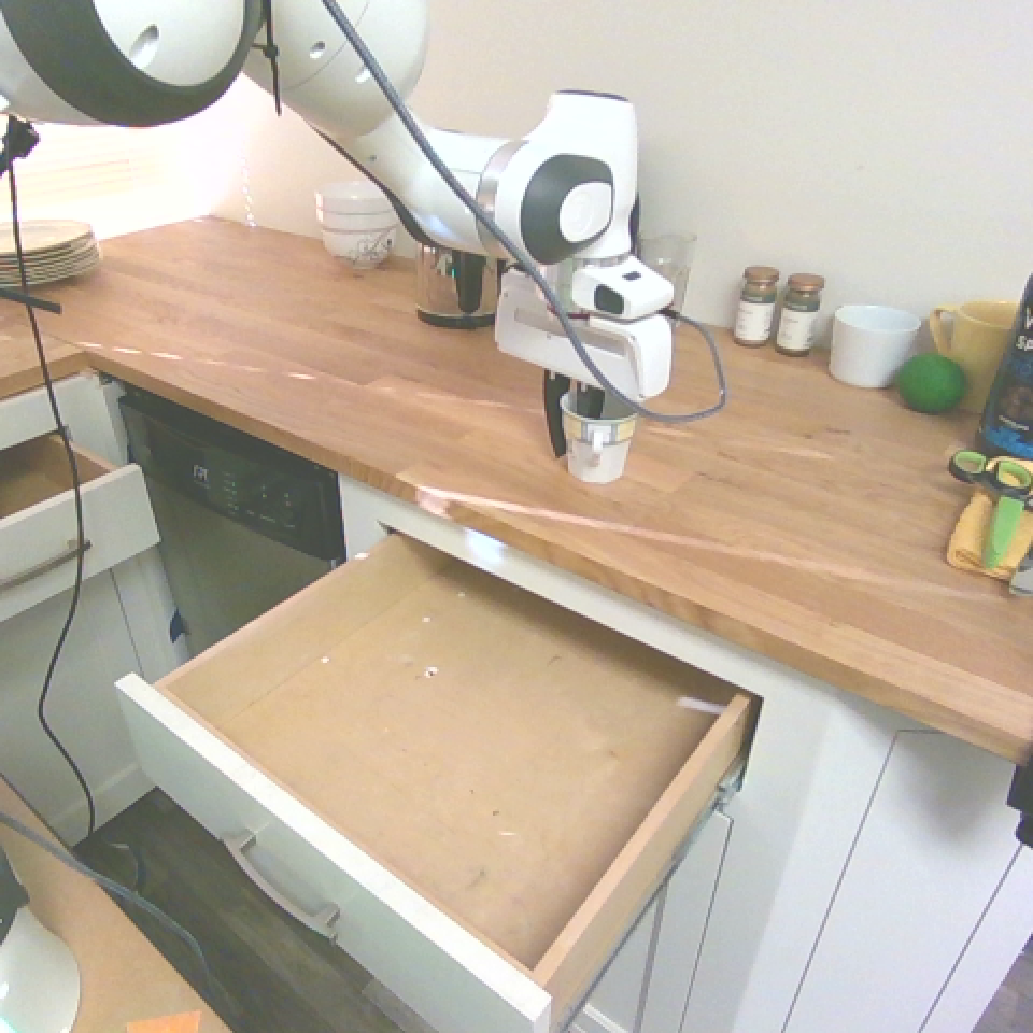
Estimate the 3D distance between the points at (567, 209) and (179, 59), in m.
0.379
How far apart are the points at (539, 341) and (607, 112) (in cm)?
22.3
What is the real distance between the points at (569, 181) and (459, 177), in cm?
9.3
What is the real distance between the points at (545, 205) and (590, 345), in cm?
17.7
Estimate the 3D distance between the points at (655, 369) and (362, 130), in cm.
34.8
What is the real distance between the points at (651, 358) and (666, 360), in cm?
2.3
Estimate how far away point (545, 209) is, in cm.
64.8
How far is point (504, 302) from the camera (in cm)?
85.8
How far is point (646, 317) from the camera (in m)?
0.749
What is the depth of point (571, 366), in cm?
82.3
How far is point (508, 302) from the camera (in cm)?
85.4
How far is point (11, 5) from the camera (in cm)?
32.2
